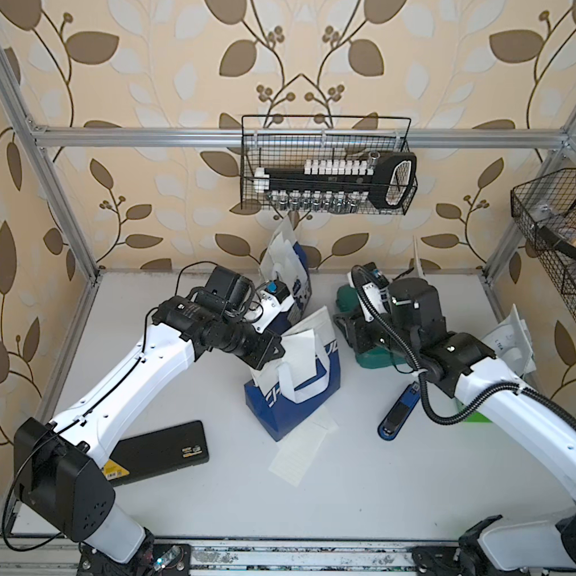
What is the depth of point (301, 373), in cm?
78.7
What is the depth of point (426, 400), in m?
0.56
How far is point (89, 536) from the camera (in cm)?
46.8
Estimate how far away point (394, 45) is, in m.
0.81
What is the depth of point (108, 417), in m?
0.46
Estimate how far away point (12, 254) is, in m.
0.92
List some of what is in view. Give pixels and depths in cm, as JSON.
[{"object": "blue stapler", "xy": [404, 405], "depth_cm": 92.2}, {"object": "large blue white tote bag", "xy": [284, 256], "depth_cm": 100.8}, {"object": "pale yellow receipt sheet", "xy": [293, 452], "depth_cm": 89.6}, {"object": "black socket tool set", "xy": [382, 179], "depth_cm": 85.3}]
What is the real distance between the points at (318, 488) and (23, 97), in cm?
102.2
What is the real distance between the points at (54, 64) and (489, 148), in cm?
96.5
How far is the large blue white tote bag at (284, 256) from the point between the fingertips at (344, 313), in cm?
26.6
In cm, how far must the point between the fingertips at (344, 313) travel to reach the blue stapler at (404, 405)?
28.1
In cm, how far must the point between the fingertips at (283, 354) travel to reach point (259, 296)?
14.2
